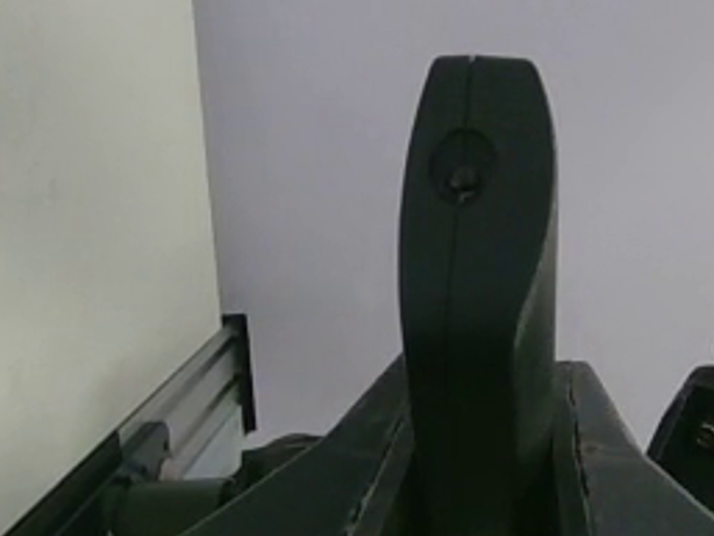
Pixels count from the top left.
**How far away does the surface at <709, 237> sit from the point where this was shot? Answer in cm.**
approx. 80.5 cm

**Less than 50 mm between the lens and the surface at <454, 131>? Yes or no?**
no

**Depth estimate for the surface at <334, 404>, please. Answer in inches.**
approx. 34.2 in

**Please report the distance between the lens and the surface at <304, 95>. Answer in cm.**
approx. 81.7 cm

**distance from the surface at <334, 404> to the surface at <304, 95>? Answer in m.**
approx. 0.239 m

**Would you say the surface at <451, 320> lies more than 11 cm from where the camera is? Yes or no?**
no

